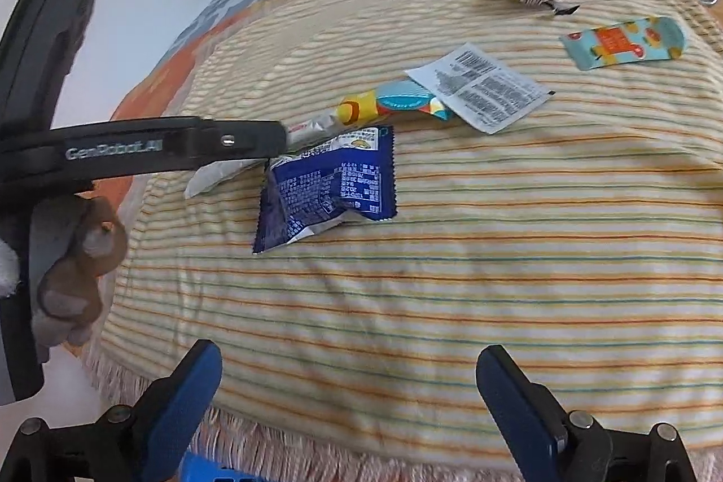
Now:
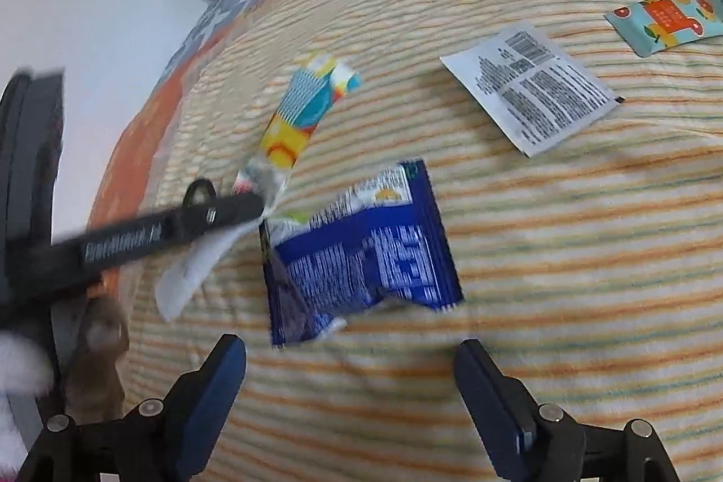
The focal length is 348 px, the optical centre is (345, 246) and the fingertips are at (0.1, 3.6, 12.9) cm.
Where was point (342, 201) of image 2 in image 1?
[327, 143]
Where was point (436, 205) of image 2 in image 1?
[393, 154]
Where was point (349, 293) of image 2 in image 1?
[317, 202]
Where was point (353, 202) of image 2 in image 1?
[335, 145]
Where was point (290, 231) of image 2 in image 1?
[287, 160]
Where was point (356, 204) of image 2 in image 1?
[336, 146]
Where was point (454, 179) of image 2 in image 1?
[415, 142]
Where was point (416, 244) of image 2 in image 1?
[372, 176]
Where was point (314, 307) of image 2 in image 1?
[291, 213]
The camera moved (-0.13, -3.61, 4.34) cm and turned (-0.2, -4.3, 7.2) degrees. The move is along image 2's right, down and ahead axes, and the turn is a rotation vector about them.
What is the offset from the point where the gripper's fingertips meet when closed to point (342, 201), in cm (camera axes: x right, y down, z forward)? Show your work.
In image 1: (327, 143)
Lens distortion: small
With the camera's turn undone = (327, 143) rotated by (0.2, 4.3, -7.2) degrees = (340, 143)
Parallax in y = 143 - 201 = -58 px
Pixels from centre = 143 - 246 = -103 px
Depth = (focal length * move down - pixels from centre * move ahead) / parallax = (348 * (-3.61) - (-103) * 4.34) / (-58) = (-1256.28 - (-447.02)) / (-58) = -809.26 / (-58) = 14.0 cm
Right of the camera = (x - centre x) * depth / focal length = (342 - 345) * 14.0 / 348 = -0.1 cm
Down from the camera = (y - centre y) * depth / focal length = (201 - 246) * 14.0 / 348 = -1.8 cm
From the fingertips = (right, down, depth) - fingertips = (-0.1, -1.8, 14.0) - (0.1, 3.6, 12.9) = (-0.2, -5.4, 1.1) cm
If I closed now, would that point be between the fingertips? no
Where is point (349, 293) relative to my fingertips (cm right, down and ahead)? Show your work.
In image 1: (317, 202)
Lens distortion: small
With the camera's turn undone = (317, 202) rotated by (0.2, 4.3, -7.2) degrees = (338, 203)
Parallax in y = 203 - 293 = -90 px
Pixels from centre = 203 - 246 = -43 px
Depth = (focal length * move down - pixels from centre * move ahead) / parallax = (348 * (-3.61) - (-43) * 4.34) / (-90) = (-1256.28 - (-186.62)) / (-90) = -1069.66 / (-90) = 11.9 cm
Right of the camera = (x - centre x) * depth / focal length = (349 - 345) * 11.9 / 348 = 0.1 cm
Down from the camera = (y - centre y) * depth / focal length = (293 - 246) * 11.9 / 348 = 1.6 cm
From the fingertips = (right, down, depth) - fingertips = (0.1, 1.6, 11.9) - (0.1, 3.6, 12.9) = (0.0, -2.0, -1.0) cm
If I closed now, would that point be between the fingertips? no
